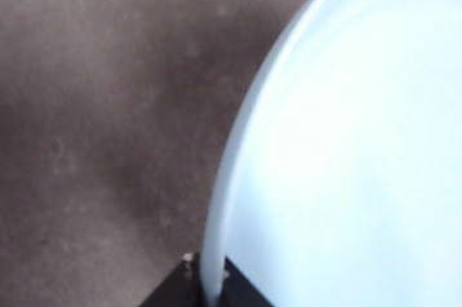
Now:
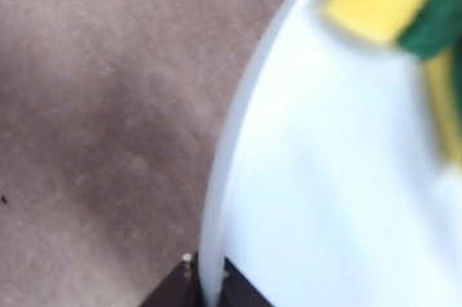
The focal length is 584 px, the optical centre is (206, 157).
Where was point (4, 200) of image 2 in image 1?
hidden
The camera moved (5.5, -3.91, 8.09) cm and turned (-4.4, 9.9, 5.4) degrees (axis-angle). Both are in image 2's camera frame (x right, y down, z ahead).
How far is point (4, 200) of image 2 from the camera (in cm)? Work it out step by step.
Same point in image 1: hidden, so can't triangulate
Estimated depth ≈ 26.7 cm
